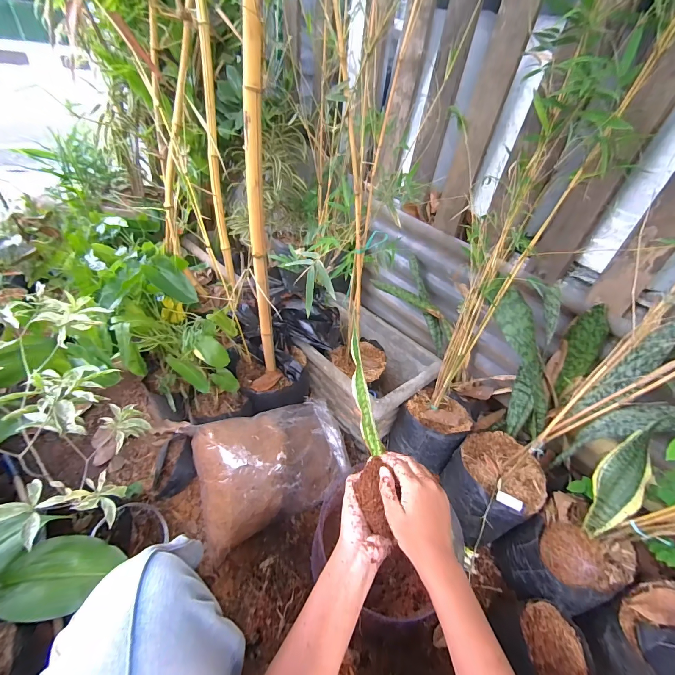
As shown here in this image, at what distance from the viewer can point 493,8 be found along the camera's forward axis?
664 mm

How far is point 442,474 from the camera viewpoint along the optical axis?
825 millimetres

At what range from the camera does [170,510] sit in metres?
0.771

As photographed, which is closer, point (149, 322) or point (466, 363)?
point (149, 322)

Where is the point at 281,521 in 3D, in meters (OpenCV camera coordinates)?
(-0.133, 0.438, 0.789)

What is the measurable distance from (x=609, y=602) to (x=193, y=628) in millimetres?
711

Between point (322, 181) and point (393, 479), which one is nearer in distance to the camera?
point (393, 479)

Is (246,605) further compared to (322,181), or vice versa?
(322,181)

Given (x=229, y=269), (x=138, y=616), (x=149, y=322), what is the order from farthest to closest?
(x=229, y=269) > (x=149, y=322) > (x=138, y=616)

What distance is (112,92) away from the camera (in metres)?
1.240

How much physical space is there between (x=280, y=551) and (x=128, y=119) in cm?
163.1

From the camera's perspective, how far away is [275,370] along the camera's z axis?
0.887 meters

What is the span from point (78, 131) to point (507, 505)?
2005 millimetres

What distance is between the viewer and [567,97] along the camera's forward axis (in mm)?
527

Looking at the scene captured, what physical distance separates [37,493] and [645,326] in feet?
2.855

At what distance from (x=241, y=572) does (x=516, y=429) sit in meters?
0.731

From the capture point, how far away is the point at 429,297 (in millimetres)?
1036

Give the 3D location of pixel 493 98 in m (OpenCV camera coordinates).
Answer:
(0.330, -0.503, 0.701)

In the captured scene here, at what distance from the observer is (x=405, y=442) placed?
0.855 m

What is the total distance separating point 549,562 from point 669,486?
0.858 feet

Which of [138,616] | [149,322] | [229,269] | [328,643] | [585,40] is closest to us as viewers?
[138,616]

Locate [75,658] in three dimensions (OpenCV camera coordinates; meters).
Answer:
(-0.206, 0.253, 0.262)

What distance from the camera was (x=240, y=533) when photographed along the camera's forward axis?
685mm
